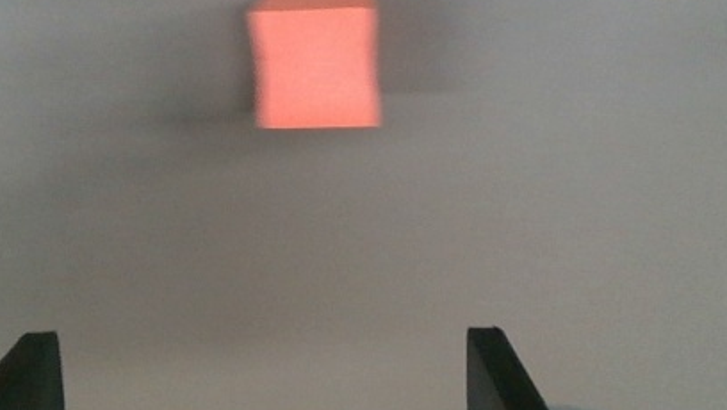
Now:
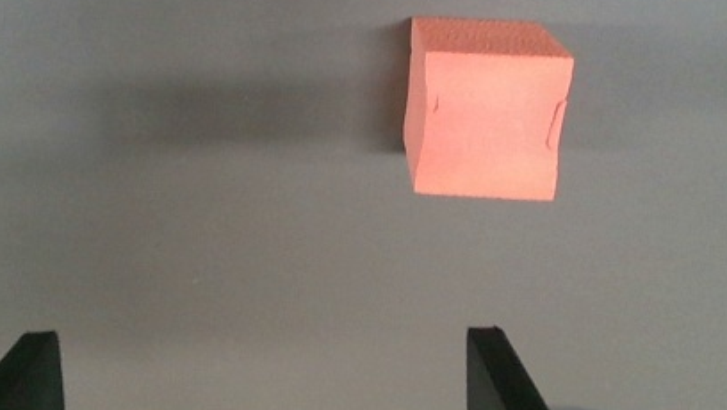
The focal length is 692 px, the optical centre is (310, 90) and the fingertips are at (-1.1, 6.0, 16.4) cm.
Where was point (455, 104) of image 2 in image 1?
[285, 51]
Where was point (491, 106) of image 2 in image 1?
[313, 49]
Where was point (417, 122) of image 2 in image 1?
[260, 71]
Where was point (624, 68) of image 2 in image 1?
[437, 22]
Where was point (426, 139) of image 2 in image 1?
[267, 82]
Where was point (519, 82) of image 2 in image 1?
[333, 28]
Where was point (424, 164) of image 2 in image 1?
[268, 101]
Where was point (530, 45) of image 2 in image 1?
[340, 1]
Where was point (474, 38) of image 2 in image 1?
[298, 1]
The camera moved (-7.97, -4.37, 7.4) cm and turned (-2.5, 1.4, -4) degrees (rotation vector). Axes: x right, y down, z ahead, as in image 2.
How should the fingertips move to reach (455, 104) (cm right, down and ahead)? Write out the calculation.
In image 1: (285, 51)
Lens distortion: small
Without the rotation = (285, 51) rotated by (2.5, -1.4, 4) degrees = (272, 18)
Parallax in x = 272 − 455 = -183 px
Pixels from centre = 272 − 310 = -38 px
Depth = (focal length × move right − pixels from centre × move ahead) / parallax = (692 × (-7.97) − (-38) × 7.4) / (-183) = (-5515.24 − (-281.2)) / (-183) = -5234.04 / (-183) = 28.6 cm
Right of the camera = (x − centre x) × depth / focal length = (455 − 310) × 28.6 / 692 = 6.0 cm
Down from the camera = (y − centre y) × depth / focal length = (104 − 90) × 28.6 / 692 = 0.6 cm
From the fingertips = (right, down, depth) − fingertips = (6.0, 0.6, 28.6) − (-1.1, 6.0, 16.4) = (7.1, -5.4, 12.2) cm
Between the fingers? no
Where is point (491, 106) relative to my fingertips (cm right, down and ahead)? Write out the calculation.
In image 1: (313, 49)
Lens distortion: small
Without the rotation = (313, 49) rotated by (2.5, -1.4, 4) degrees = (300, 18)
Parallax in x = 300 − 491 = -191 px
Pixels from centre = 300 − 310 = -10 px
Depth = (focal length × move right − pixels from centre × move ahead) / parallax = (692 × (-7.97) − (-10) × 7.4) / (-191) = (-5515.24 − (-74)) / (-191) = -5441.24 / (-191) = 28.5 cm
Right of the camera = (x − centre x) × depth / focal length = (491 − 310) × 28.5 / 692 = 7.5 cm
Down from the camera = (y − centre y) × depth / focal length = (106 − 90) × 28.5 / 692 = 0.7 cm
From the fingertips = (right, down, depth) − fingertips = (7.5, 0.7, 28.5) − (-1.1, 6.0, 16.4) = (8.6, -5.3, 12.1) cm
Between the fingers? no
